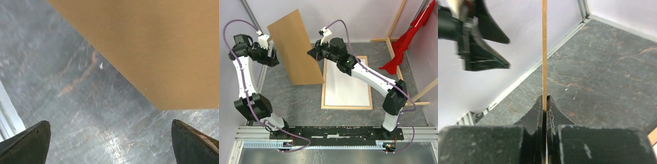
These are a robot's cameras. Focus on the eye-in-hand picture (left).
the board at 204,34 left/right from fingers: Right: 7 cm.
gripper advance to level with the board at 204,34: 6 cm.
